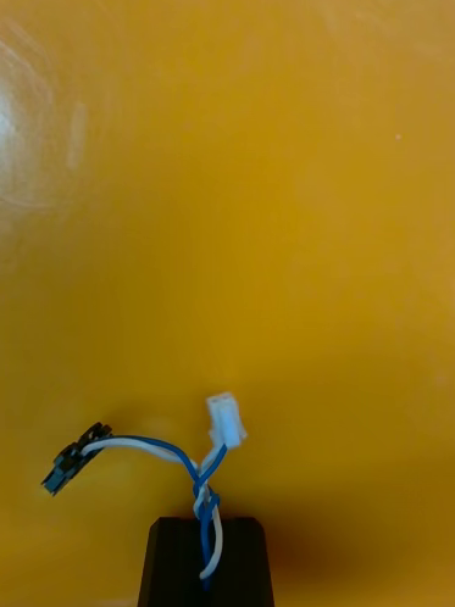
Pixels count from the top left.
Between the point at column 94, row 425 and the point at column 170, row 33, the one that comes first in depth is the point at column 170, row 33.
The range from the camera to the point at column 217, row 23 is 61mm.
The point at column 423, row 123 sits 65mm from the camera.
